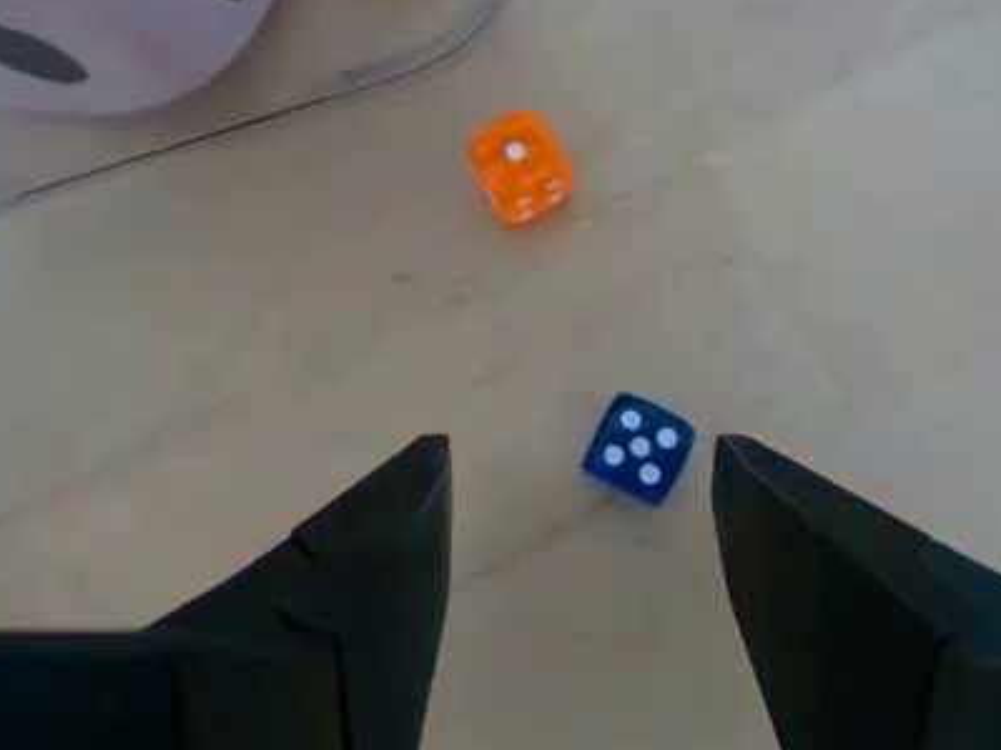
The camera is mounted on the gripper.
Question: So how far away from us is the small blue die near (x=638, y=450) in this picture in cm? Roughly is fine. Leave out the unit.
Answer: 13

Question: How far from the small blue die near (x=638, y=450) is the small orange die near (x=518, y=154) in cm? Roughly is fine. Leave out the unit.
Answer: 5

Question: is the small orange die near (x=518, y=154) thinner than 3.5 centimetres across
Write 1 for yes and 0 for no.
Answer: 1

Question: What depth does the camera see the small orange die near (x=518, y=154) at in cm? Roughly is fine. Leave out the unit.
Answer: 14

